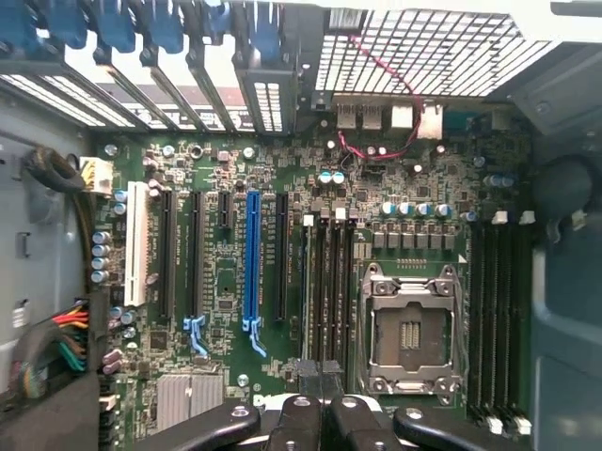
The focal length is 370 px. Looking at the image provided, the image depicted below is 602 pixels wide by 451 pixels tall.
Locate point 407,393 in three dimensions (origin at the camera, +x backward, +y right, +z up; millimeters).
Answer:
(-267, 78, -119)

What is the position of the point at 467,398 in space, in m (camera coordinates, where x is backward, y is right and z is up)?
(-0.271, 0.124, -0.125)

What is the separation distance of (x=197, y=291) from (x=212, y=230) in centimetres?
4.5

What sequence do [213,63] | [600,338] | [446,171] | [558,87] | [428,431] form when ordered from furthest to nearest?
[446,171] → [600,338] → [558,87] → [213,63] → [428,431]

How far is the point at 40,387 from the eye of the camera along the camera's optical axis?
0.201m

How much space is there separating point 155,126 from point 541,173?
0.278m

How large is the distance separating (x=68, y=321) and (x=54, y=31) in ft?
0.540

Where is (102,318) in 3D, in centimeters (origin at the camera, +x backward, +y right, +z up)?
(-25.5, -13.8, -6.1)

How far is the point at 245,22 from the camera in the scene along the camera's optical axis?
0.502 ft

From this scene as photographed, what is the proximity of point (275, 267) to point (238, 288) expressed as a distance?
0.032m

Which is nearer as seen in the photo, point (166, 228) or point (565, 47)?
point (565, 47)

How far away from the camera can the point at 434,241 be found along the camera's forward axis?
269 millimetres

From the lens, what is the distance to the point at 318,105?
249 mm

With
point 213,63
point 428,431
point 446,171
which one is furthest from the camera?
point 446,171

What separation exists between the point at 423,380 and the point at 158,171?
24.6cm

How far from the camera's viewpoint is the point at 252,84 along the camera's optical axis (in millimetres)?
177

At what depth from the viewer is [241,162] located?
0.892 ft

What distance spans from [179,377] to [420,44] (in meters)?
0.256

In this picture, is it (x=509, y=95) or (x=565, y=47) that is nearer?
(x=565, y=47)

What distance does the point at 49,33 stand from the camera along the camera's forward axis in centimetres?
15.6

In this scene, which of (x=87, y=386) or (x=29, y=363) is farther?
(x=87, y=386)

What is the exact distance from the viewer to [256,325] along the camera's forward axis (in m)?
0.256

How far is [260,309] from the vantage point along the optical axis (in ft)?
0.887
